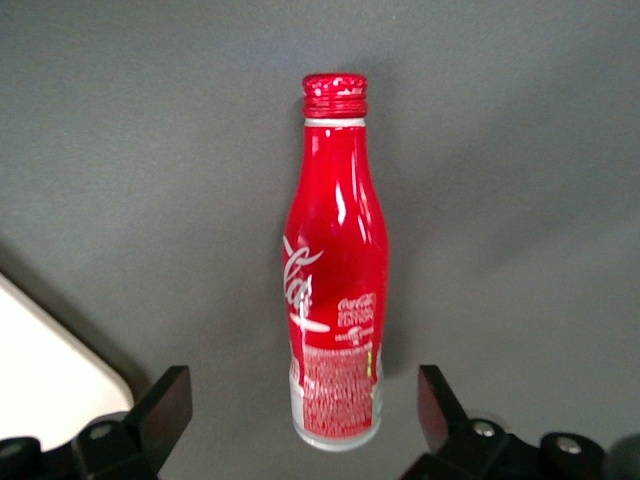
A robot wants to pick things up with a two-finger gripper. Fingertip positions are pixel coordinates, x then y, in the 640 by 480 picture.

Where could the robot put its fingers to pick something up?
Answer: [[262, 265], [404, 261]]

